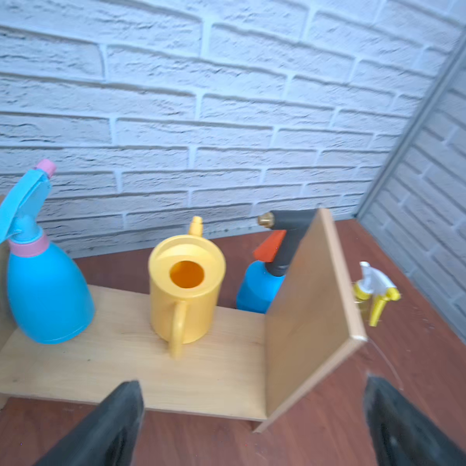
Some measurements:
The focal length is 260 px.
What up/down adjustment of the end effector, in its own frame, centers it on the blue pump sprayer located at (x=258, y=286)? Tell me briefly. Go 18.1cm down.
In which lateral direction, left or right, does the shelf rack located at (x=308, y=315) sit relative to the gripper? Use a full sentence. The lateral correction needed for the shelf rack located at (x=308, y=315) is to the right.
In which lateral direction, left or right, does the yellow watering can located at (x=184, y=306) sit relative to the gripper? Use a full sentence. The lateral correction needed for the yellow watering can located at (x=184, y=306) is to the left.
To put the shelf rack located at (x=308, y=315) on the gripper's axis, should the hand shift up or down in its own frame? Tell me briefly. Shift down.
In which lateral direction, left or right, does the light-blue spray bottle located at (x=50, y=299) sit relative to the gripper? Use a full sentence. The lateral correction needed for the light-blue spray bottle located at (x=50, y=299) is to the left.
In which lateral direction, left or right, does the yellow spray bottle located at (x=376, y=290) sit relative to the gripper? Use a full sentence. The lateral correction needed for the yellow spray bottle located at (x=376, y=290) is to the right.
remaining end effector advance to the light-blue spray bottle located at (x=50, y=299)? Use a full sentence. Along the gripper's pointing direction, the light-blue spray bottle located at (x=50, y=299) lies ahead of the fingertips by 17.2cm.
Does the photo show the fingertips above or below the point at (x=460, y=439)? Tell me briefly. The fingertips appear above the point at (x=460, y=439) in the photo.
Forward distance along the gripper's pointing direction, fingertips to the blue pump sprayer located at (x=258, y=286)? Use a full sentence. Moving straight along its axis, the tool tip reaches the level of the blue pump sprayer located at (x=258, y=286) after 30.5cm.
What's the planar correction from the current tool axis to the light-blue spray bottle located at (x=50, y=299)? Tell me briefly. You'd move 23.0cm to the left and 9.9cm down.
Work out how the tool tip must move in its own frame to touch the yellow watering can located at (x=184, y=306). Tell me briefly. You'd move 8.1cm to the left, 11.1cm down and 17.5cm forward.
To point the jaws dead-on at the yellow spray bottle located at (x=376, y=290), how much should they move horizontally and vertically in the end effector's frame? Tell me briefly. Go 19.3cm to the right and 16.7cm down.
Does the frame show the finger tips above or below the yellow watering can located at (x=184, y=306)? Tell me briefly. The finger tips appear below the yellow watering can located at (x=184, y=306) in the frame.
